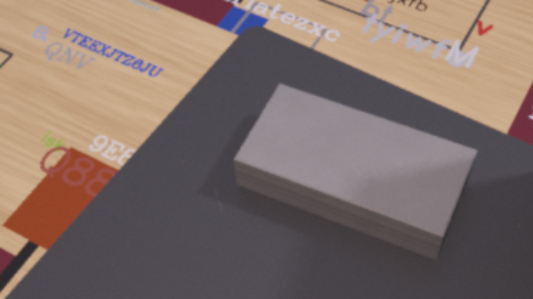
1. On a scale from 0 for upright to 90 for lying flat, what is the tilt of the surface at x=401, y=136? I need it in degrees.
90 deg
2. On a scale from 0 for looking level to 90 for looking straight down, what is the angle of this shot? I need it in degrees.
54 deg
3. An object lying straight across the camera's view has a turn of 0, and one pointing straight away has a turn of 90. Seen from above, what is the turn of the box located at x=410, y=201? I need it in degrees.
26 deg
